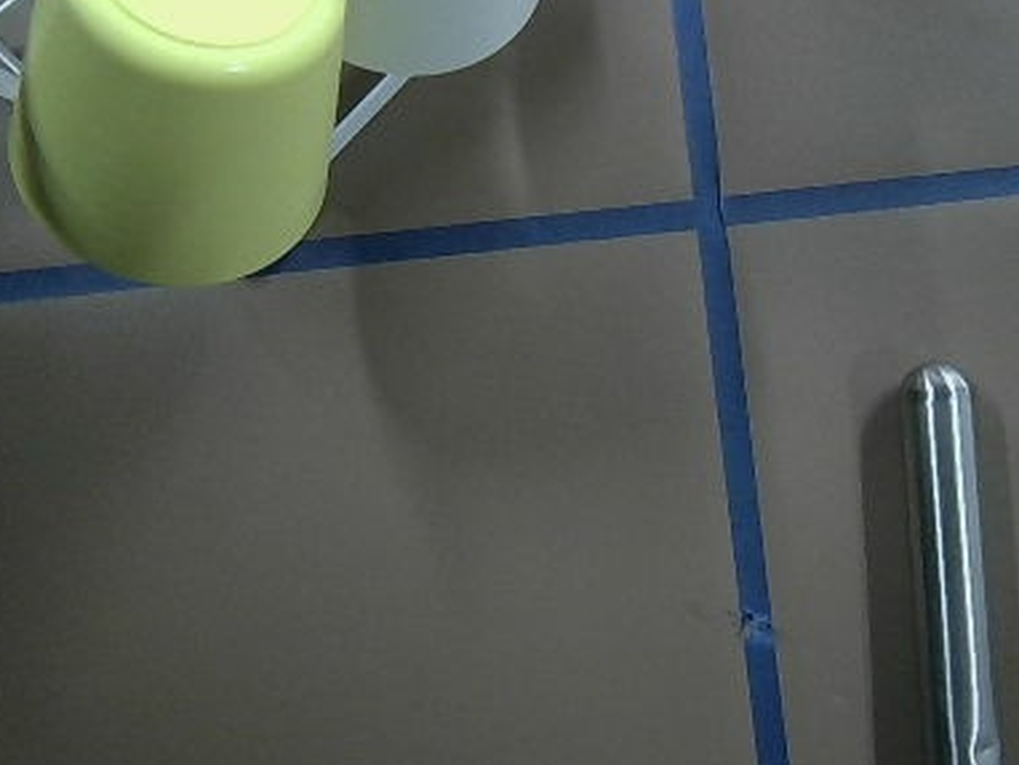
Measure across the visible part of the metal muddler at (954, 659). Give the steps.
Real size ≈ 1.9 cm
Edge pixels: (923, 662), (987, 656)
Size in the image = √((987 − 923)² + (662 − 656)²) = 64 px
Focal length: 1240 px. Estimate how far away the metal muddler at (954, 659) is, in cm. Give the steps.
Depth = focal length × real size / size in the image = 1240 × 1.9 / 64 = 36.8 cm
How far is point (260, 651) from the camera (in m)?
0.389
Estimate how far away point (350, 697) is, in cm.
38.9
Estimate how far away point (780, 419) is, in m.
0.399
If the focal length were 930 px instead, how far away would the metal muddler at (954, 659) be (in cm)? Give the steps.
Depth = focal length × real size / size in the image = 930 × 1.9 / 64 = 27.6 cm
